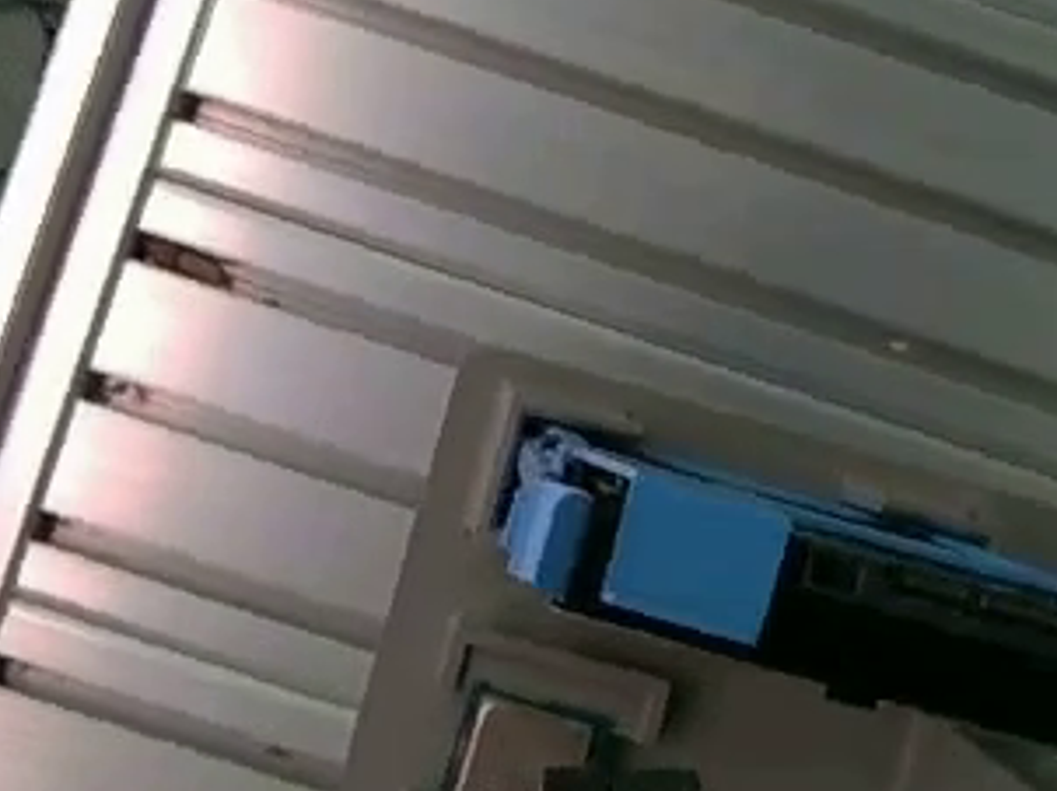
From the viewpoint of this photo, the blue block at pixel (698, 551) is 0.218 m away.
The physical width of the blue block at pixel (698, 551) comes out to 0.026 m.
